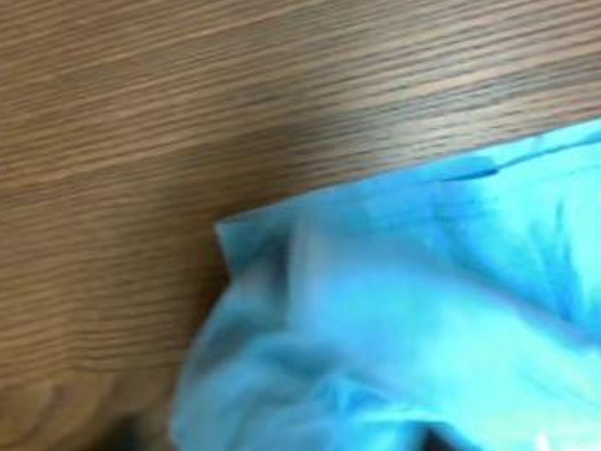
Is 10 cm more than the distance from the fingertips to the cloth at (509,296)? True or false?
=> False
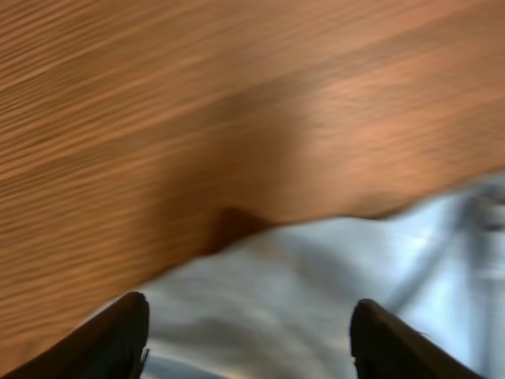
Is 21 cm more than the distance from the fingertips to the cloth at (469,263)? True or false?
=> True
